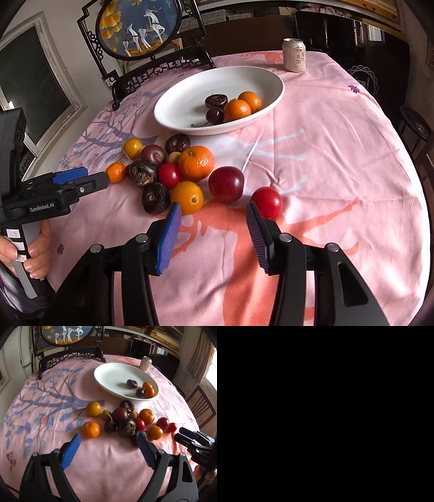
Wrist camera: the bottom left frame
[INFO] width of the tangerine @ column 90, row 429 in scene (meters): 0.038
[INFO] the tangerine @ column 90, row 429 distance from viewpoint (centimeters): 15.5
